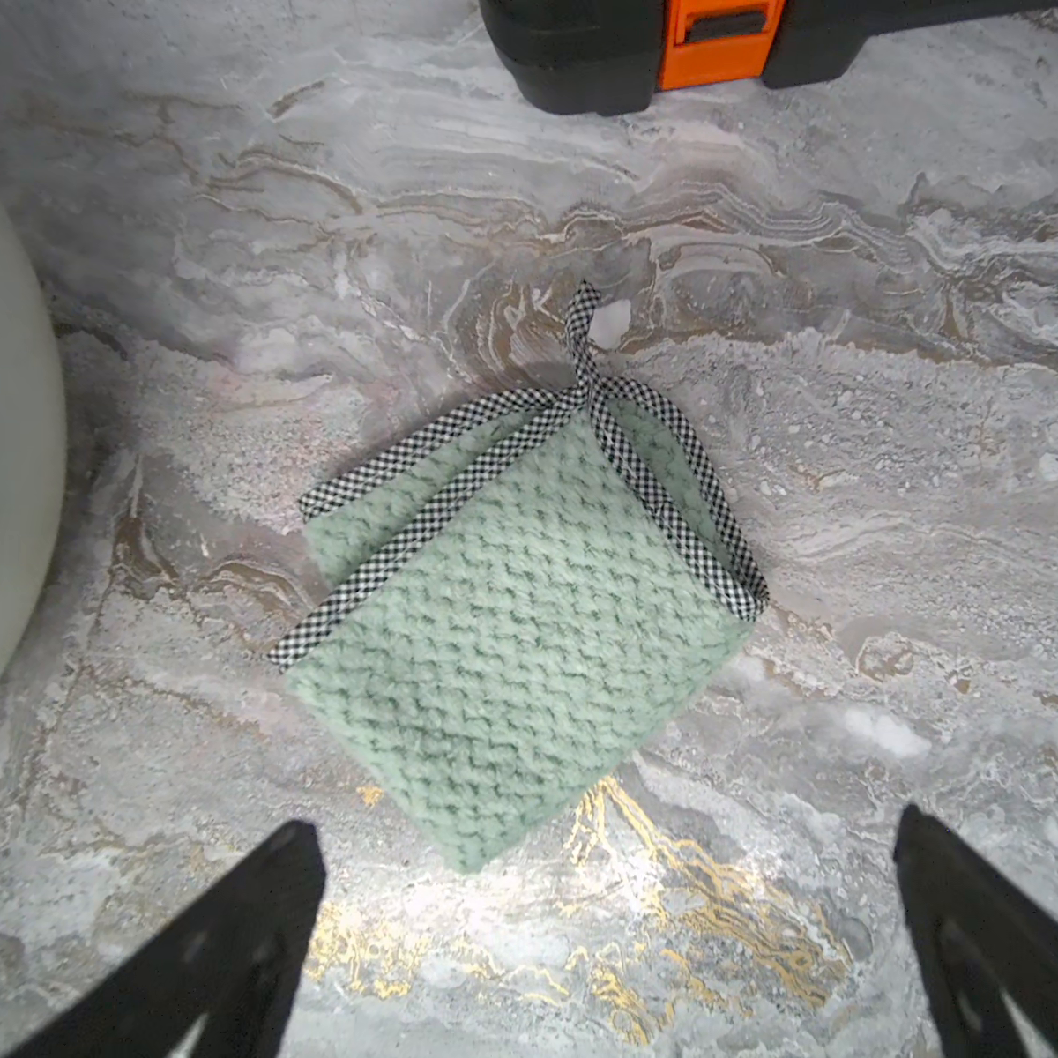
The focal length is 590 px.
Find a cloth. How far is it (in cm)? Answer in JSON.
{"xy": [517, 622], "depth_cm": 20.8}
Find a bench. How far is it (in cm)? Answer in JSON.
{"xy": [987, 550], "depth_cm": 22.5}
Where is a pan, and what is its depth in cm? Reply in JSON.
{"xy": [3, 413], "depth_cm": 16.4}
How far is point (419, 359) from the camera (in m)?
0.227
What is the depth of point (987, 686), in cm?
22.3
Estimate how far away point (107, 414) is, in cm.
22.4
